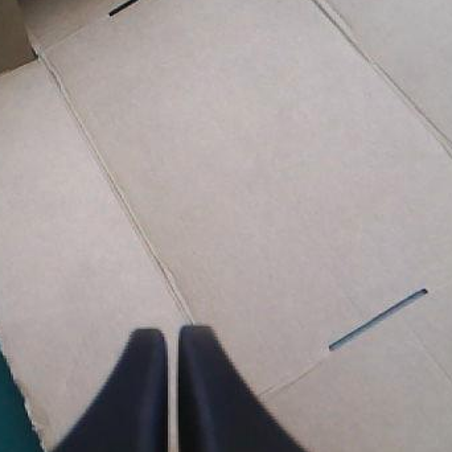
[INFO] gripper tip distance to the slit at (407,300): 266 mm
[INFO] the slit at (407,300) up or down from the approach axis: down
